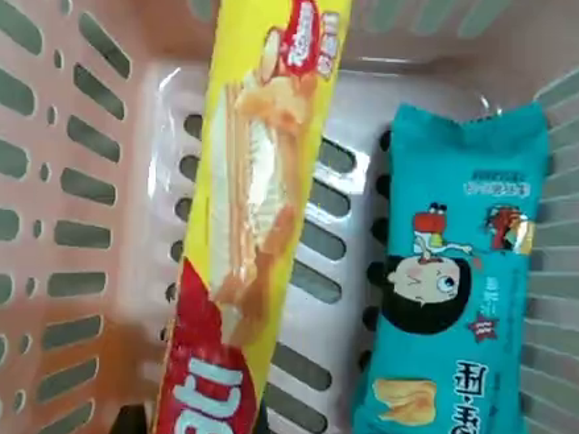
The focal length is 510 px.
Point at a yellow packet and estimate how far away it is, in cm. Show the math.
Pixel: (255, 191)
Edges: (186, 235), (294, 253)
Apparent size = sqrt((294 - 186)**2 + (253 - 235)**2) = 109 px
Actual size ~ 2.2 cm
Depth = focal length * actual size / apparent size = 510 * 2.2 / 109 = 10.3 cm
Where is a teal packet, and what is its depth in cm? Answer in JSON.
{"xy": [455, 298], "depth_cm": 17.6}
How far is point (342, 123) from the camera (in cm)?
21.2
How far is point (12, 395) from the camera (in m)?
0.14
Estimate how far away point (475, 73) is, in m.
0.20
